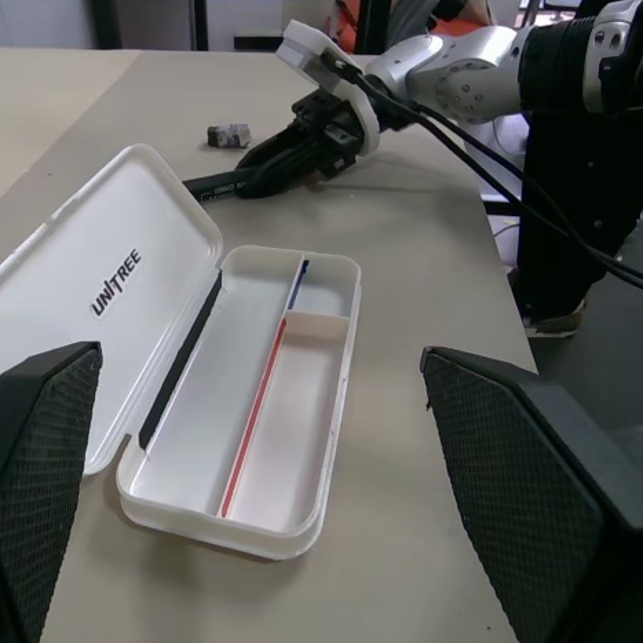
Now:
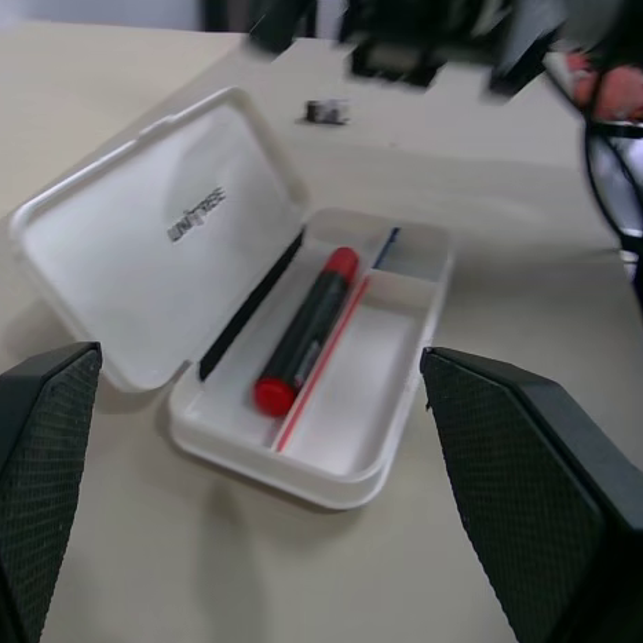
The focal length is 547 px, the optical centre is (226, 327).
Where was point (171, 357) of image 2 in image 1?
[112, 434]
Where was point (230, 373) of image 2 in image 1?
[169, 440]
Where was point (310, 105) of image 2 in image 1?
[212, 131]
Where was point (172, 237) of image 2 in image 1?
[96, 311]
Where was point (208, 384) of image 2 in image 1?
[150, 452]
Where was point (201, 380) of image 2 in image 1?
[143, 449]
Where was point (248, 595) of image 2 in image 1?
out of view
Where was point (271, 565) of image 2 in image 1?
[230, 626]
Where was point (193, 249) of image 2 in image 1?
[117, 319]
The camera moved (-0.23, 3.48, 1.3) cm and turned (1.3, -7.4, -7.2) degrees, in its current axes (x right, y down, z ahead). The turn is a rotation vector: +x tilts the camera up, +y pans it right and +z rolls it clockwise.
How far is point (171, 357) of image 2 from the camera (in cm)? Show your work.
Same point in image 1: (112, 434)
Lens distortion: small
With the camera's turn undone = (112, 434) rotated by (-1.3, 7.4, 7.2) degrees = (171, 434)
Shift in y = 434 - 357 = 77 px
Pixels from centre = 434 - 327 = 107 px
Depth = (focal length * move down - pixels from centre * move ahead) / shift = (547 * 3.48 - 107 * 1.3) / 77 = (1903.56 - 139.1) / 77 = 1764.46 / 77 = 22.9 cm
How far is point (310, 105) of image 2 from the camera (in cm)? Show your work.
Same point in image 1: (212, 131)
Lens distortion: small
With the camera's turn undone = (212, 131) rotated by (-1.3, 7.4, 7.2) degrees = (306, 148)
Shift in y = 148 - 105 = 43 px
Pixels from centre = 148 - 327 = -179 px
Depth = (focal length * move down - pixels from centre * move ahead) / shift = (547 * 3.48 - (-179) * 1.3) / 43 = (1903.56 - (-232.7)) / 43 = 2136.26 / 43 = 49.7 cm
